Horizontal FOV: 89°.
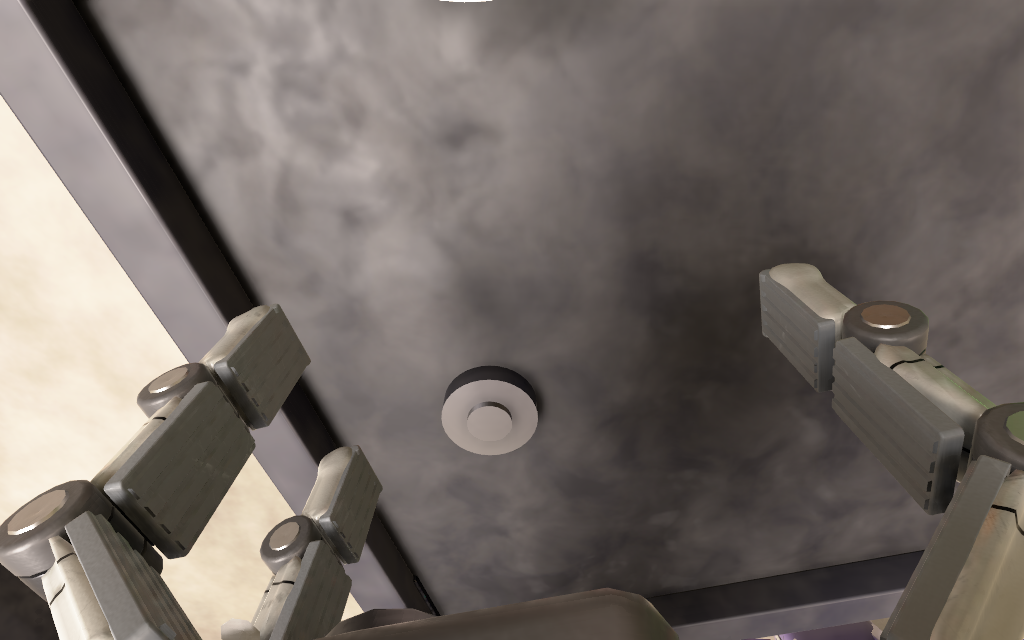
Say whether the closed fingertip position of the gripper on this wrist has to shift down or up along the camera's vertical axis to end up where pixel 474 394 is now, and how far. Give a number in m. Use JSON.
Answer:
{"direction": "down", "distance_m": 0.029}

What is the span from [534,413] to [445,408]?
0.156 ft

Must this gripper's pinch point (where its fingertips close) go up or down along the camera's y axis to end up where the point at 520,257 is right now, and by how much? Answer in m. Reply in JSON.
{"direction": "up", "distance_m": 0.040}

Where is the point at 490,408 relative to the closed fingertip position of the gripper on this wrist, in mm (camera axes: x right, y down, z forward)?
(-19, 36, 119)

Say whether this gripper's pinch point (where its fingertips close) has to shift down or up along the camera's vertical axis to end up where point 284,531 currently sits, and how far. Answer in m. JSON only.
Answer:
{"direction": "down", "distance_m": 0.048}

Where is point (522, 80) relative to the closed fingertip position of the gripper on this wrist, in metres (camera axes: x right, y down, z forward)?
(-0.003, -0.108, 0.058)

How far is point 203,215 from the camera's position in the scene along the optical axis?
0.239m

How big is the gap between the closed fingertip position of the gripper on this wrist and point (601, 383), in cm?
14.1

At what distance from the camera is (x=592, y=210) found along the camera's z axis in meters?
0.238

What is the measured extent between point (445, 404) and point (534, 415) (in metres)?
0.048

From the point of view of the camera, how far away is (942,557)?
0.068 m

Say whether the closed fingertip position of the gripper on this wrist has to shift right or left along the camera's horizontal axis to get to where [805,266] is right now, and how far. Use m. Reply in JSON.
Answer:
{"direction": "right", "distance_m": 0.068}

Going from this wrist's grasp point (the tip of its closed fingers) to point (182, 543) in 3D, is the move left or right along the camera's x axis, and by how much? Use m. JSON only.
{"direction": "left", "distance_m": 0.068}

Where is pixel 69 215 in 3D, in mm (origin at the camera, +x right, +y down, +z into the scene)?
(-534, -126, 628)

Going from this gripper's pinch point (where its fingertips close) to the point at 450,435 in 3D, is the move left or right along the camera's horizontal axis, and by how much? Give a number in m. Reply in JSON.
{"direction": "left", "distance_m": 0.041}

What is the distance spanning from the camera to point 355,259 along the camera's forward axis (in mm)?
250

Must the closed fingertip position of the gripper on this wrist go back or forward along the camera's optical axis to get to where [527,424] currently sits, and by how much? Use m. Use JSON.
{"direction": "forward", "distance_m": 0.129}

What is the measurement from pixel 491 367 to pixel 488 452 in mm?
51

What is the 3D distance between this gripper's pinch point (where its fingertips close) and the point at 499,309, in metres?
0.111

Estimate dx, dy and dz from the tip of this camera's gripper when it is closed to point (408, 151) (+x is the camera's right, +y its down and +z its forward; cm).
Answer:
(-5.2, -8.3, 7.2)
